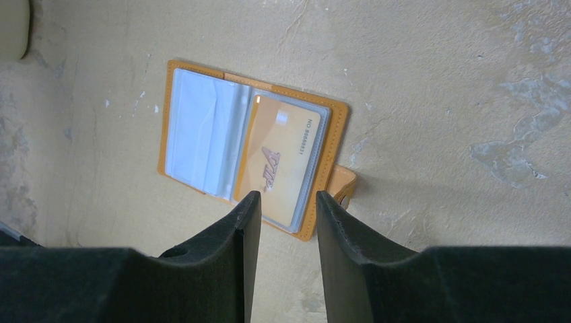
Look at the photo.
measured fingertip distance to the card holder at x=252, y=131 = 3.5 inches
forward gap from fingertips along the tool axis to the tan VIP card at x=284, y=124 = 2.9 inches
